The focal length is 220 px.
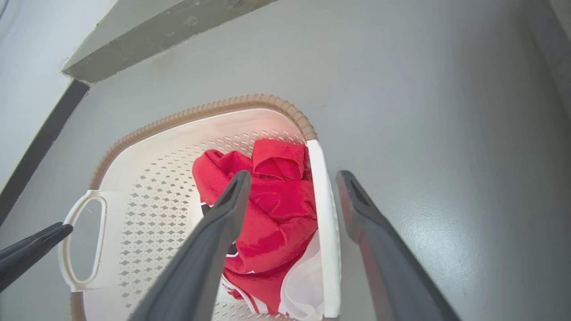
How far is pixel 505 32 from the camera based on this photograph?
21.9 centimetres

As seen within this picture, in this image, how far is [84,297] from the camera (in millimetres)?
184

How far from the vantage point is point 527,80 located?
19.5 centimetres

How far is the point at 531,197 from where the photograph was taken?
0.186 meters

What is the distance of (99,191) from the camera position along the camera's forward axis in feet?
0.715

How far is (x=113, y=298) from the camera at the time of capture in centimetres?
19.9
